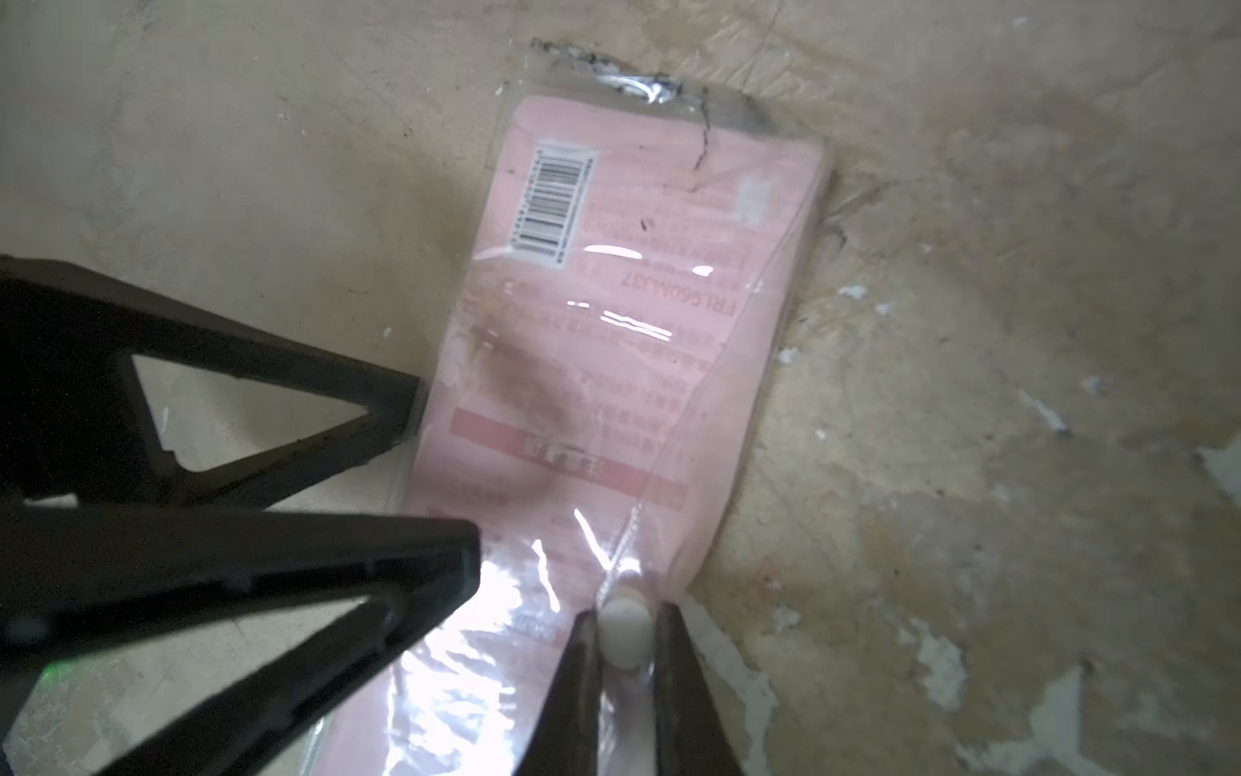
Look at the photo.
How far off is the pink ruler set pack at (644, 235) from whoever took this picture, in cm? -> Approx. 10.2 cm
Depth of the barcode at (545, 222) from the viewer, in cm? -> Approx. 10.7 cm
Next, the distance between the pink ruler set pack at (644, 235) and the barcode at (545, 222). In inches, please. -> Approx. 1.0 in
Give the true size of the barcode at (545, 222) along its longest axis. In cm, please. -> Approx. 2.9 cm
